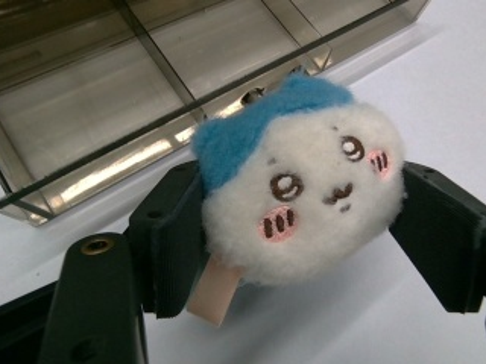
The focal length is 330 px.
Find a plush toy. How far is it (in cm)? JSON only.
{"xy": [299, 158], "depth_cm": 8.3}
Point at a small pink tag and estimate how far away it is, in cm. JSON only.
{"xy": [208, 304], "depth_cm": 8.9}
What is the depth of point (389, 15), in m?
0.168
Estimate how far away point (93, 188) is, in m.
0.134
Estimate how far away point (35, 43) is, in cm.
15.7
